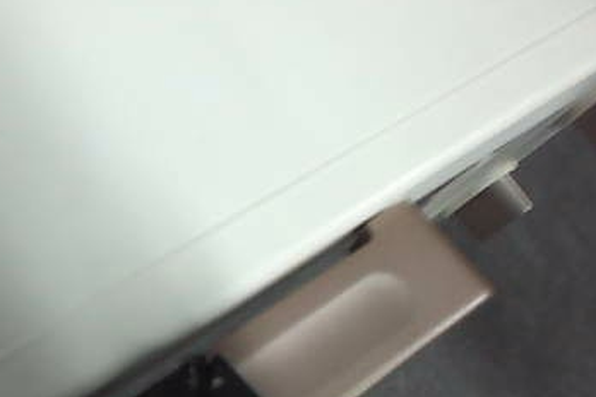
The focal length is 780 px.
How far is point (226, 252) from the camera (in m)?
0.142
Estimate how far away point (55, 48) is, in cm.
15.1
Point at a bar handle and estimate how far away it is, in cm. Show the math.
Pixel: (363, 327)
Edges: (321, 277), (393, 368)
Apparent size = sqrt((393 - 321)**2 + (368 - 277)**2) = 116 px
Physical size ~ 2.2 cm
Depth = focal length * physical size / apparent size = 780 * 2.2 / 116 = 14.8 cm
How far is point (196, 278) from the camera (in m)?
0.139
